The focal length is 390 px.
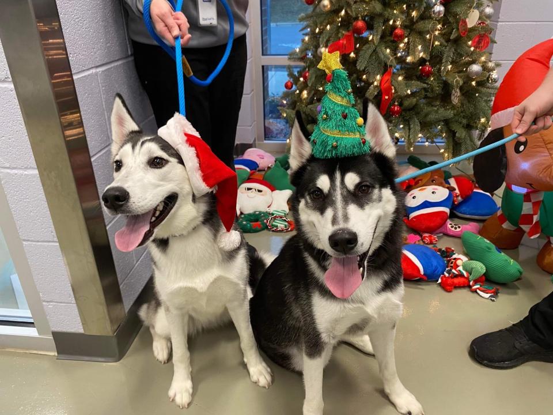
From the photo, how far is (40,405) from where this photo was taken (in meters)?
1.53

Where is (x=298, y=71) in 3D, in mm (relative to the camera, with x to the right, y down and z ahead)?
(174, -1066, 3055)

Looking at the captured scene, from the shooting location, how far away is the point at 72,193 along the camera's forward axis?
4.67ft

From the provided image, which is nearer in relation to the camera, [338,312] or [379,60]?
[338,312]

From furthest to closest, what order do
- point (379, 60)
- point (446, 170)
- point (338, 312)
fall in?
point (446, 170)
point (379, 60)
point (338, 312)

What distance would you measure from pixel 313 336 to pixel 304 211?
0.40 m

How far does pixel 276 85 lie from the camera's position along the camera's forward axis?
420 centimetres

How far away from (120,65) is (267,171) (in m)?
1.73

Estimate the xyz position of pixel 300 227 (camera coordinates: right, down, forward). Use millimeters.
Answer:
(76, 63, 1240)

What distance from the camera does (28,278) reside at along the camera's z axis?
1.63 meters

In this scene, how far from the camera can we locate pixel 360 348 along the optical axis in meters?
1.72

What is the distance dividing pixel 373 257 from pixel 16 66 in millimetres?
1288

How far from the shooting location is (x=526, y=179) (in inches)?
80.6

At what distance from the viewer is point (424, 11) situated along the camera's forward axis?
2.54m

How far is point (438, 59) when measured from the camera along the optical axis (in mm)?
2732

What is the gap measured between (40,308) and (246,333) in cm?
92

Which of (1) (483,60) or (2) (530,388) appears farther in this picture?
(1) (483,60)

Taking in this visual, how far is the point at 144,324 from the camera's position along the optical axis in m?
1.88

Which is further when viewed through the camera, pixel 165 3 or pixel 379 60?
pixel 379 60

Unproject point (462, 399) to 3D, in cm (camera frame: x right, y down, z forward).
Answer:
(72, 74, 150)

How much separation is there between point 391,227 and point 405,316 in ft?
2.95

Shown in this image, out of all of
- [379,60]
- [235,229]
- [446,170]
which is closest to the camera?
[235,229]

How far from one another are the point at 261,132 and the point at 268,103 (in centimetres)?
32
